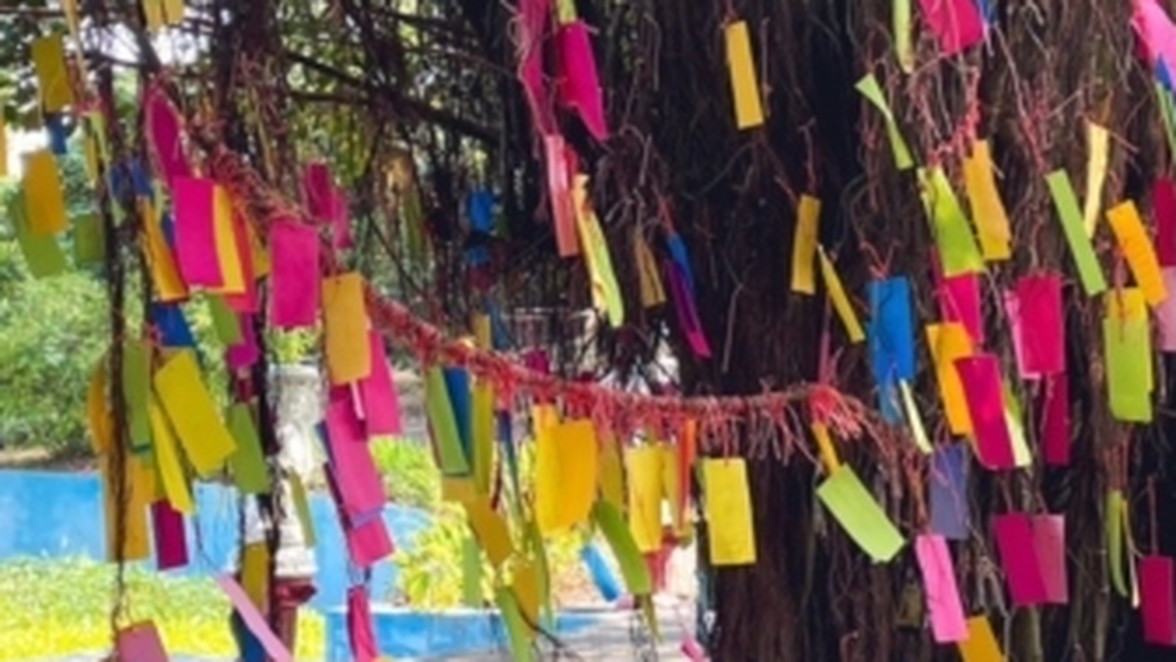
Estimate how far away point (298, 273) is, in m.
3.193
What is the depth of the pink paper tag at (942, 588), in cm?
368.2
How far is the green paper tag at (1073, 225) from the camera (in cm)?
339.4
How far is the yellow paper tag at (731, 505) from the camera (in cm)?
351.2
